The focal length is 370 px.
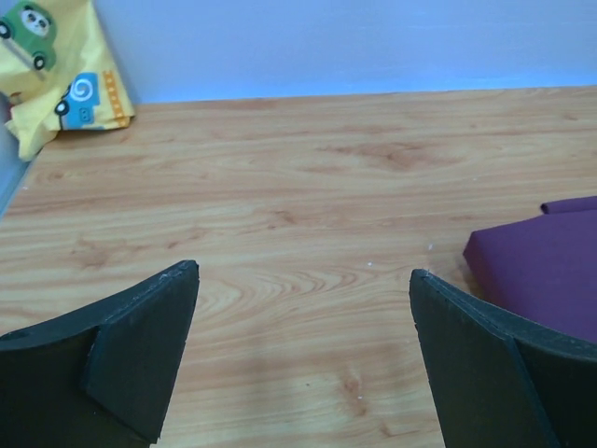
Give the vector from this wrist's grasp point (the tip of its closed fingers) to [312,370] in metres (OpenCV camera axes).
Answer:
(0.007, 0.088, 0.121)

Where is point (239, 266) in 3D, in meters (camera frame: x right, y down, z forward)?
(-0.059, 0.036, 0.332)

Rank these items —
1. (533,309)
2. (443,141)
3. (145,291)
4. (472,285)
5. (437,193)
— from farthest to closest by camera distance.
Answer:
(443,141)
(437,193)
(472,285)
(533,309)
(145,291)

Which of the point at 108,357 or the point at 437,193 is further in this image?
the point at 437,193

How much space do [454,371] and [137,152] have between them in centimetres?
44.0

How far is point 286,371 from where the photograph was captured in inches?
10.61

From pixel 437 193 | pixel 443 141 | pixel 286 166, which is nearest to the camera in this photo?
pixel 437 193

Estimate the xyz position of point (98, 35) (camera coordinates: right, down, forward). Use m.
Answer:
(-0.249, -0.232, 0.435)

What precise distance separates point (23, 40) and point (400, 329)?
51.8 cm

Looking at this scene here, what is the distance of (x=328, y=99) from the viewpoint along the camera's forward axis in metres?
0.53

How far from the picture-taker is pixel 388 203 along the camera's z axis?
390 millimetres

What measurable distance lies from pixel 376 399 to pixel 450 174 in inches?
10.85

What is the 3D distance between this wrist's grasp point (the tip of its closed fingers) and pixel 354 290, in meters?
0.18

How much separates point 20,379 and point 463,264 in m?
0.34

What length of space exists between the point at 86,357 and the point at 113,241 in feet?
1.01

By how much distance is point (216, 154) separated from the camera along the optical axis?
1.449ft

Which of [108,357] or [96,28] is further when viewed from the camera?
[96,28]

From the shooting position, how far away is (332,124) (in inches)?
19.23

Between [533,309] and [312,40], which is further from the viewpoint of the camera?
[312,40]

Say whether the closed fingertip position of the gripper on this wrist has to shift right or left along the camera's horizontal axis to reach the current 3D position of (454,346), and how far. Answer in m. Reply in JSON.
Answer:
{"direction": "right", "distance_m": 0.044}

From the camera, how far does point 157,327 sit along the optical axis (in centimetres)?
10.9

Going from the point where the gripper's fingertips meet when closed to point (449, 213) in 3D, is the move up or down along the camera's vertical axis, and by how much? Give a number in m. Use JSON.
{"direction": "up", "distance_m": 0.033}

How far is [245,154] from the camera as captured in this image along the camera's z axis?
0.44 m

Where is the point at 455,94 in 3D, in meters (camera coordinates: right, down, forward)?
(0.230, -0.201, 0.549)

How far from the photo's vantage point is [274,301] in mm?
309

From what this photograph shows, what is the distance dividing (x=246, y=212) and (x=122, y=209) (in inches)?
5.13

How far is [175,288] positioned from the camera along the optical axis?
4.88 inches
